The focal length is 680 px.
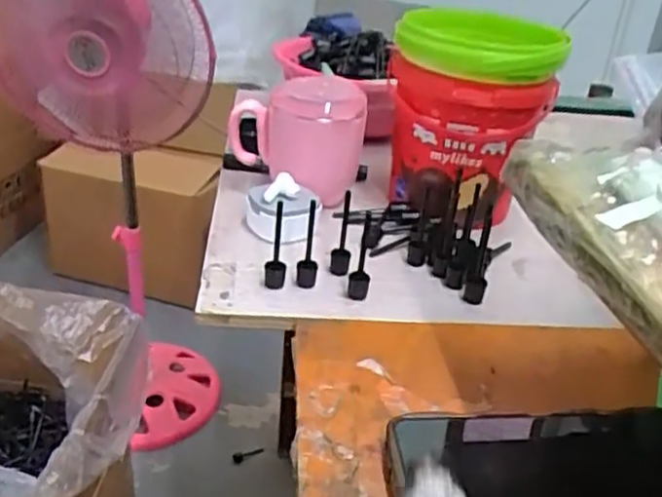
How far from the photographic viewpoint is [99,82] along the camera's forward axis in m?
0.986

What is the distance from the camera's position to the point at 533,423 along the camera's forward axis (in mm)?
354

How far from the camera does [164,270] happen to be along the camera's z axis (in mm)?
1624

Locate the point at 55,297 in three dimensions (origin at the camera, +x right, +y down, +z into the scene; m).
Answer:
(-0.353, 0.063, 0.879)

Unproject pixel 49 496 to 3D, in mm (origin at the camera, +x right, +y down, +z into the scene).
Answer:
(-252, 221, 612)

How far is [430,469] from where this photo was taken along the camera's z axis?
0.779 ft

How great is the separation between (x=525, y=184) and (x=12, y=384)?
0.853 meters

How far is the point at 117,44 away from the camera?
3.082 feet

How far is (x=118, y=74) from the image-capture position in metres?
0.969

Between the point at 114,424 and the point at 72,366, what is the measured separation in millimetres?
128

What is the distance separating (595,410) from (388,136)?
0.397 metres

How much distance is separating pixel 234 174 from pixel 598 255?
43.1 cm

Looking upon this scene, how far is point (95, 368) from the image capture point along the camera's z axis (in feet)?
2.776

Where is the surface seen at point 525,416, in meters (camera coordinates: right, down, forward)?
(0.101, 0.088, 0.357)

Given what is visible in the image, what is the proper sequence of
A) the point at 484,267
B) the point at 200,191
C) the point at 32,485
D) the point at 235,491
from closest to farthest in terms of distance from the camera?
1. the point at 484,267
2. the point at 32,485
3. the point at 235,491
4. the point at 200,191

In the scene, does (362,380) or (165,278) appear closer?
(362,380)

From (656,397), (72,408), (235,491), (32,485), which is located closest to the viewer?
(656,397)

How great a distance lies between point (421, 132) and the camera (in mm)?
537

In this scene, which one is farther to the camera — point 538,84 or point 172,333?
point 172,333

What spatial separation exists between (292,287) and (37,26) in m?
0.722

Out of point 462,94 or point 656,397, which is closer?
point 656,397

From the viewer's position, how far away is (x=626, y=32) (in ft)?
5.592

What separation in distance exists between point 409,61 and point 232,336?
1119 millimetres
